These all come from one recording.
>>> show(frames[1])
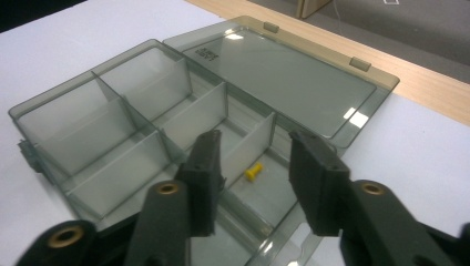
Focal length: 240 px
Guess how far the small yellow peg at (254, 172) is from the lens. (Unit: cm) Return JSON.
{"answer_cm": 17.7}
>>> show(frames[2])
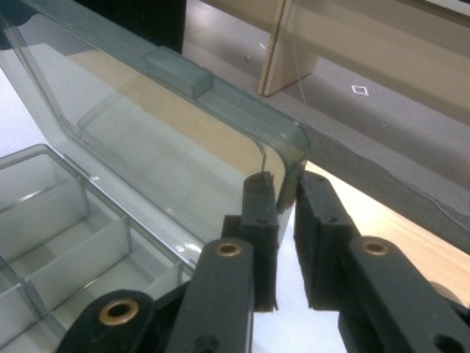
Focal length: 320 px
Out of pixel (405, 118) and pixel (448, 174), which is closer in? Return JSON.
{"answer": "pixel (448, 174)"}
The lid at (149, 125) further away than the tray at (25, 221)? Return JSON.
{"answer": false}
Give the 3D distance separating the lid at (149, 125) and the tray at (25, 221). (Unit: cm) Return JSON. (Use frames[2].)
{"answer_cm": 11.4}
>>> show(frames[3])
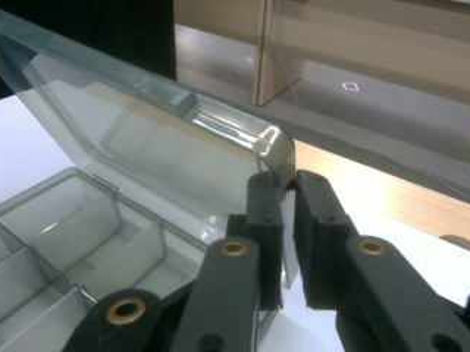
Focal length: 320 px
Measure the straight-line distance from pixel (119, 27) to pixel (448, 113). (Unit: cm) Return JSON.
{"answer_cm": 188.1}
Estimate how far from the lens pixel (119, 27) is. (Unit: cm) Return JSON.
{"answer_cm": 115.1}
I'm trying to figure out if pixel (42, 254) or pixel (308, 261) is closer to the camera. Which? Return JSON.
{"answer": "pixel (308, 261)"}
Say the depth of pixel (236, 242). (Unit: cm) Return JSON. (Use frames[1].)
{"answer_cm": 15.4}
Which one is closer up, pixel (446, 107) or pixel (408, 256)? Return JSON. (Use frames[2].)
{"answer": "pixel (408, 256)"}
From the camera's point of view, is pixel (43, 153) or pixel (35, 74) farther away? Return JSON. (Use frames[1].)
{"answer": "pixel (35, 74)"}
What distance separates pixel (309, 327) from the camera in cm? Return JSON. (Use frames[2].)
{"answer_cm": 21.6}
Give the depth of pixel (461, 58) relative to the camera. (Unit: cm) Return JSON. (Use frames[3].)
{"answer_cm": 119.5}
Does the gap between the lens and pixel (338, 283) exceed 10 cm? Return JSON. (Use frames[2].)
{"answer": false}
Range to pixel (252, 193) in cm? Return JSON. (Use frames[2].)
{"answer_cm": 9.0}
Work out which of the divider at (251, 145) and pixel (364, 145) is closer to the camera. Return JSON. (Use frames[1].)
{"answer": "divider at (251, 145)"}
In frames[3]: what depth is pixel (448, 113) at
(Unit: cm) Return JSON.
{"answer_cm": 188.1}
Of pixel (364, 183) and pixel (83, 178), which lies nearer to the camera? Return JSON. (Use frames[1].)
{"answer": "pixel (364, 183)"}
